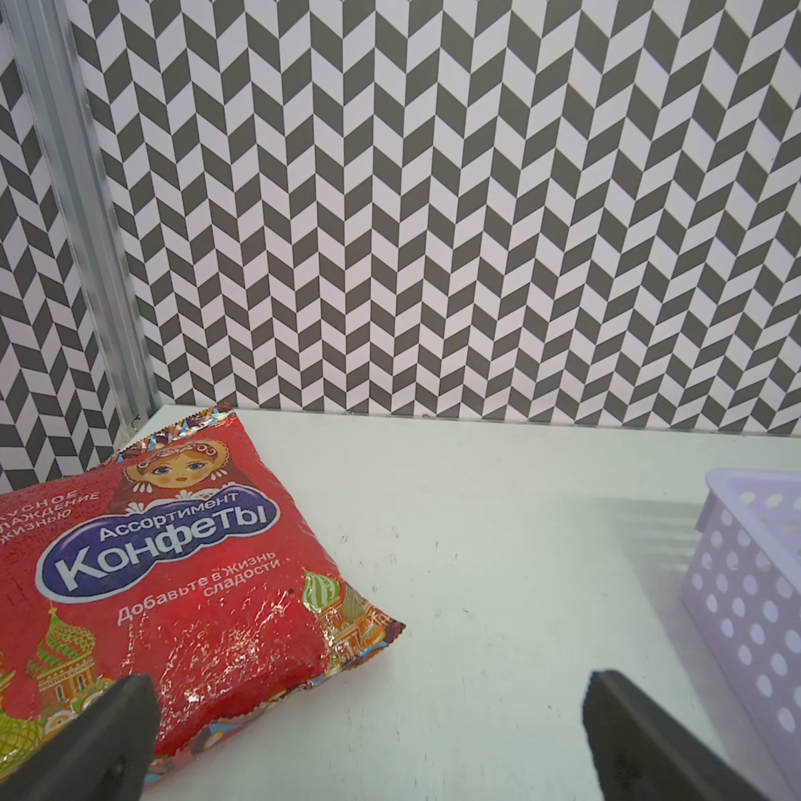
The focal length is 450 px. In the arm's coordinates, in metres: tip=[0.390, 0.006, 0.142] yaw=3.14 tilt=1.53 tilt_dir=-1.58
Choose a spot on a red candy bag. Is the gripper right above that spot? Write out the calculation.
Red candy bag: at (141, 582)
Where the gripper would land: below the image
Gap right in the image ~ -0.108 m
Gap up in the image ~ 0.110 m
Image right, in the arm's axes = (cos(yaw), sin(yaw)) = (cos(3.14), sin(3.14)) = (-1.000, 0.002)
Image up, in the arm's axes = (-sin(yaw), cos(yaw)) = (-0.002, -1.000)
Move = gap right * image right + gap up * image up = -0.108 * (-1.000, 0.002) + 0.110 * (-0.002, -1.000) = (0.108, -0.110) m
Goal = tip + move = (0.390, 0.006) + (0.108, -0.110) = (0.498, -0.104) m
Distance to move = sqrt(0.108**2 + (-0.110)**2) = 0.154 m
Lined up (within 0.02 m)? 0.154 >= 0.02, so no
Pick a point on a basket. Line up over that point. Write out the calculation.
Basket: at (779, 623)
Where the gripper would land: below the image
Gap right in the image ~ 0.188 m
Gap up in the image ~ 0.074 m
Image right, in the arm's axes = (cos(yaw), sin(yaw)) = (cos(3.14), sin(3.14)) = (-1.000, 0.002)
Image up, in the arm's axes = (-sin(yaw), cos(yaw)) = (-0.002, -1.000)
Move = gap right * image right + gap up * image up = 0.188 * (-1.000, 0.002) + 0.074 * (-0.002, -1.000) = (-0.188, -0.074) m
Goal = tip + move = (0.390, 0.006) + (-0.188, -0.074) = (0.202, -0.068) m
Distance to move = sqrt((-0.188)**2 + (-0.074)**2) = 0.202 m
Lined up to begin with (within 0.02 m)? 0.202 >= 0.02, so no
